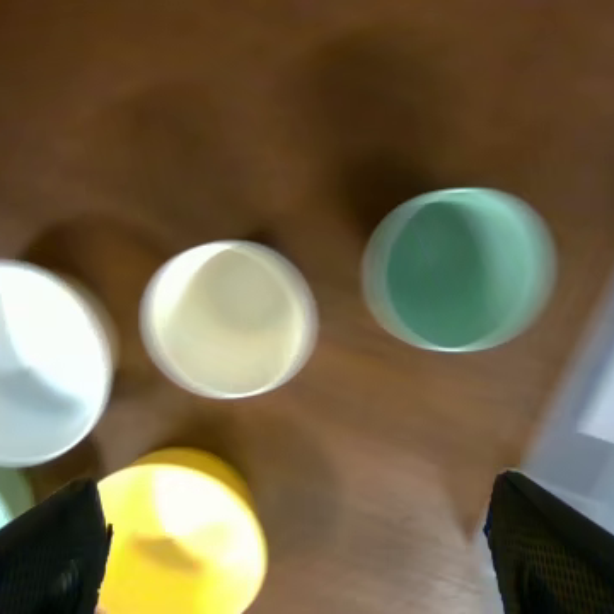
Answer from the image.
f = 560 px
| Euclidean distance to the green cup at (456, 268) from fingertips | 258 millimeters. |
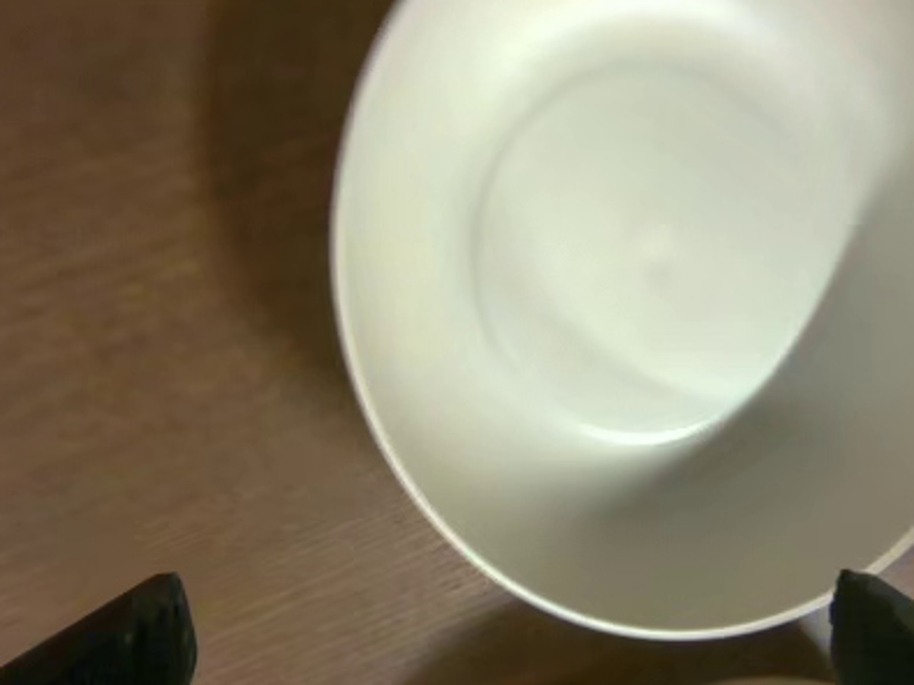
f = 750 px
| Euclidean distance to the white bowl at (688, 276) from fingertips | 160 millimeters. |
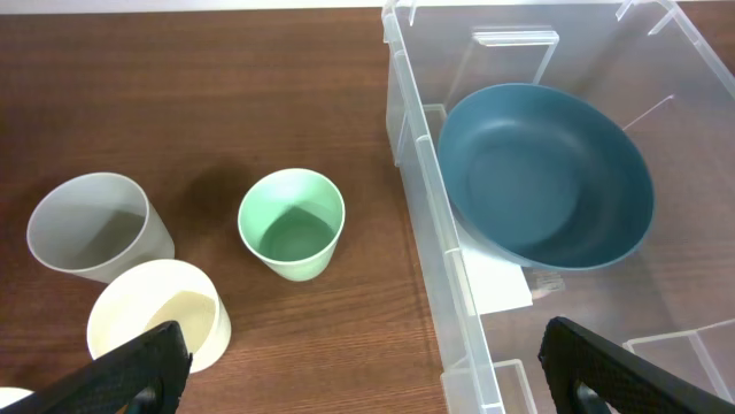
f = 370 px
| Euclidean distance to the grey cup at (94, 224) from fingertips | 306 millimeters. |
